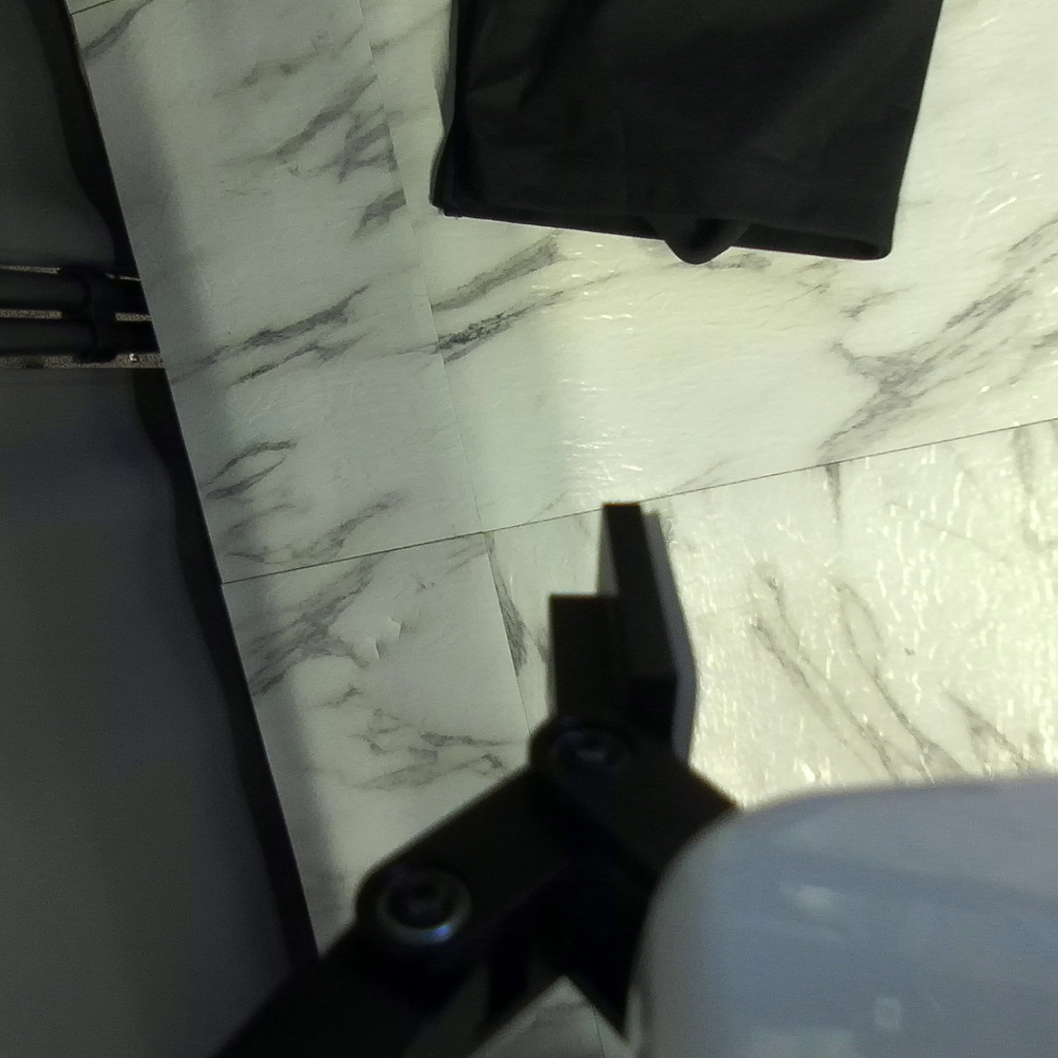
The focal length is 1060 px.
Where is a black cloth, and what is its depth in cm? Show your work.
Pixel: (693, 122)
Edge pixels: (449, 131), (911, 131)
Apparent size = 911 - 449 = 462 px
Real size: about 21.4 cm
Distance = focal length * real size / apparent size = 1060 * 21.4 / 462 = 49.1 cm
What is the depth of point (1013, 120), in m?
0.465
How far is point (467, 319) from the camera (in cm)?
53.6
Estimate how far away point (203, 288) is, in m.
0.564
